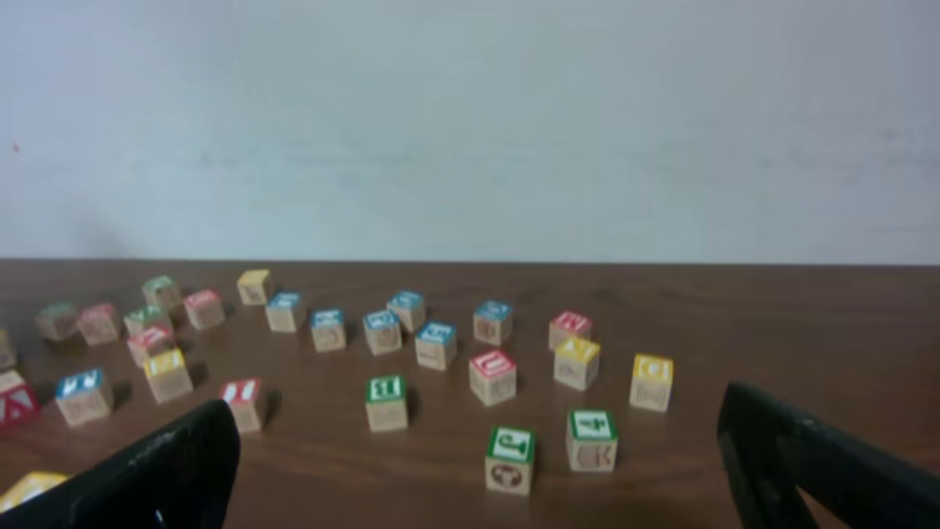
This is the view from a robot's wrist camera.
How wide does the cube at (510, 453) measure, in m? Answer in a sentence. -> Side to side, the width of the cube at (510, 453) is about 0.03 m.
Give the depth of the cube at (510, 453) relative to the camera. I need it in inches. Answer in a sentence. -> From the viewpoint of this photo, the cube at (510, 453) is 13 in away.
